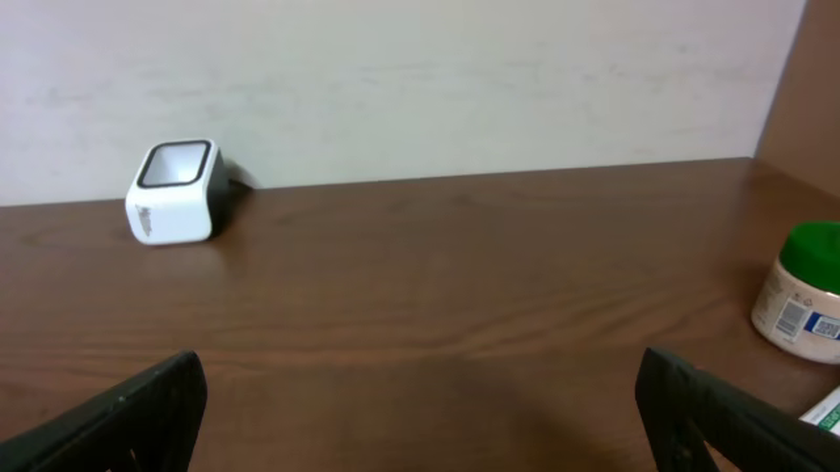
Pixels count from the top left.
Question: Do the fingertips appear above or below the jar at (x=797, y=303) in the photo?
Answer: In the photo, the fingertips are below the jar at (x=797, y=303).

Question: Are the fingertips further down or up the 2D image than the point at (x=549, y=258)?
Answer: In the 2D image, the fingertips appear further down.

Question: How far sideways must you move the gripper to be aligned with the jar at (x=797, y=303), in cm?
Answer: Estimate: 26.2 cm to the right.

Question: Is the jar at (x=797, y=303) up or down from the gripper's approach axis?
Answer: Go down.

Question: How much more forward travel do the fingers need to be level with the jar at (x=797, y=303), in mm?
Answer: Looks like 175 mm.

